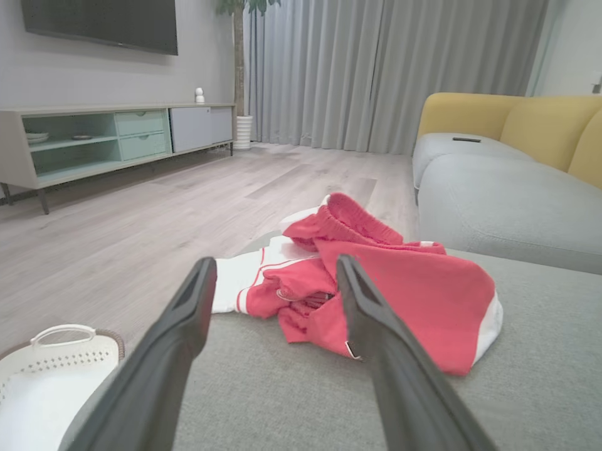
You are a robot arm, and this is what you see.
depth from camera for pixel (180, 162)
Give it in centimeters. A rough figure will do. Spell it out. Two hundred seventy-six centimetres
Any idea how far pixel (505, 300) is from pixel (541, 70) (centimeters)? A rough figure will do. Spell it out. Three hundred fifty-two centimetres
What distance is pixel (489, 199) from the camera at (centimeters)? A rough figure will do. Spell it out. Eighty-six centimetres
